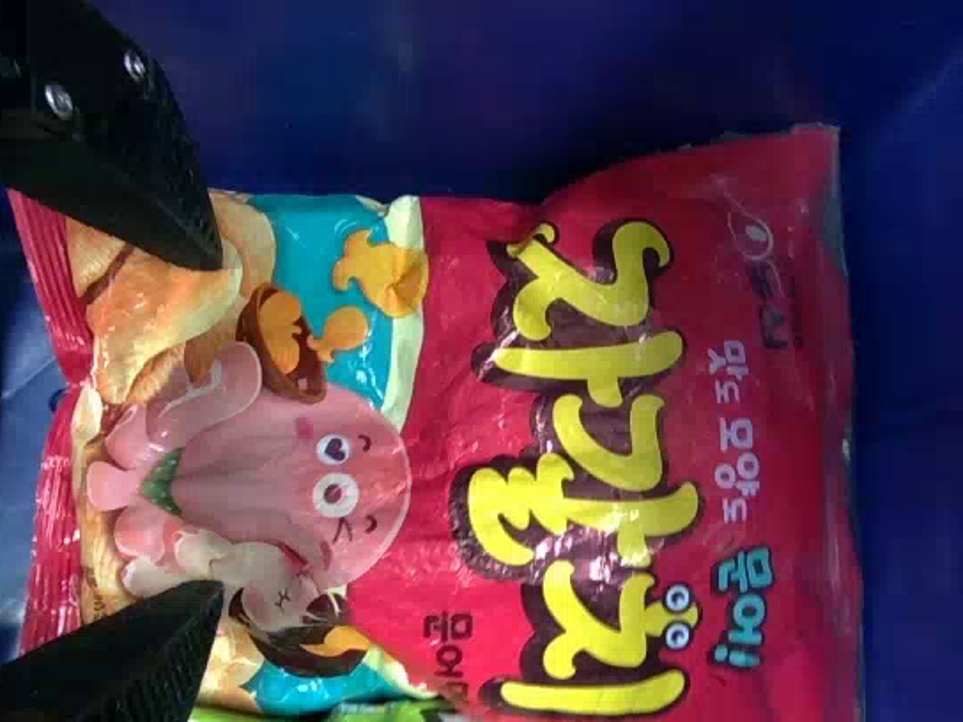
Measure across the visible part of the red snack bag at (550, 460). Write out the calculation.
Real span ≈ 22.8 cm
Edge pixels: (41, 476), (848, 451)
Span in the image = sqrt((848 - 41)^2 + (476 - 451)^2) = 807 px
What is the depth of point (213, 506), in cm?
17.2
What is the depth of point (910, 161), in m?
0.187
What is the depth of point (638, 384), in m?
0.170
